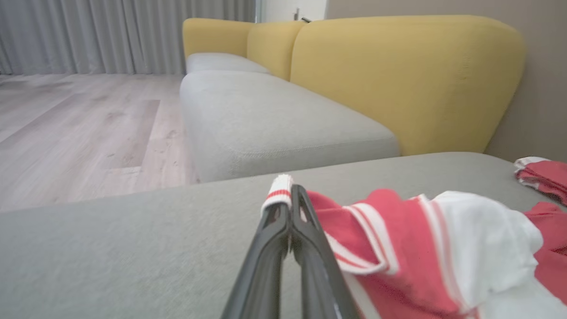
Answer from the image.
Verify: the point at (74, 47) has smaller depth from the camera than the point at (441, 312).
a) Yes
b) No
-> b)
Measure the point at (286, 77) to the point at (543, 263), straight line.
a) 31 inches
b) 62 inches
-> b)
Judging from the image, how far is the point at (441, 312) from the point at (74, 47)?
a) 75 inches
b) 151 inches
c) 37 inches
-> b)
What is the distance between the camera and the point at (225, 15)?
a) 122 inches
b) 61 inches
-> a)
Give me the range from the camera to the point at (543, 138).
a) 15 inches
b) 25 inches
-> b)
